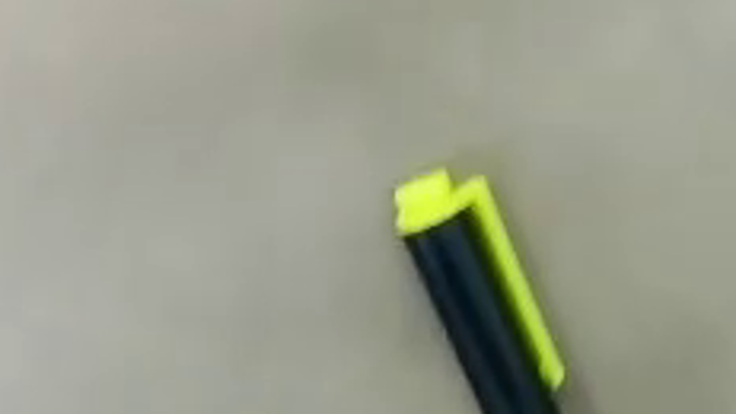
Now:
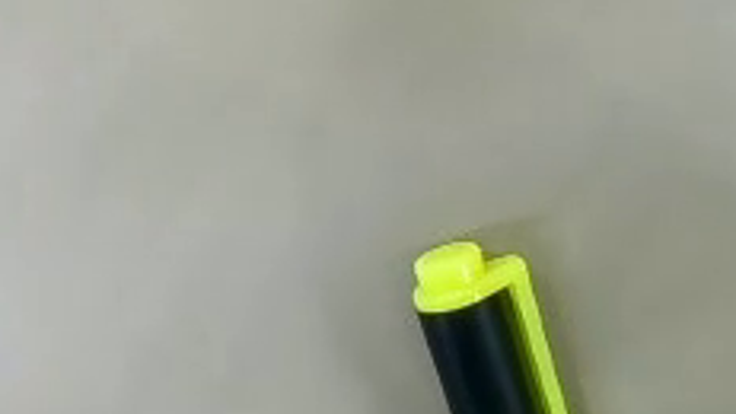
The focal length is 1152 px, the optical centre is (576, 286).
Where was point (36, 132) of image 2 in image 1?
[65, 132]
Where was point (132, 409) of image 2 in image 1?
[167, 363]
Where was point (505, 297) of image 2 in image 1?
[470, 215]
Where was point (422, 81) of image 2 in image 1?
[384, 46]
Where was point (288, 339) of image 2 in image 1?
[296, 279]
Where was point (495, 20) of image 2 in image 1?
out of view
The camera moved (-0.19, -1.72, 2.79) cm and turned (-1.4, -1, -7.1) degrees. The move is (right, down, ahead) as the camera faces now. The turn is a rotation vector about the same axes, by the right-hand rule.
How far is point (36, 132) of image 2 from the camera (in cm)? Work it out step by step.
Same point in image 1: (65, 132)
Lens distortion: too large to triangulate
Depth ≈ 14.0 cm
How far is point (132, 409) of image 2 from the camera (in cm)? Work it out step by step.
Same point in image 1: (167, 363)
Lens distortion: too large to triangulate
Depth ≈ 15.3 cm
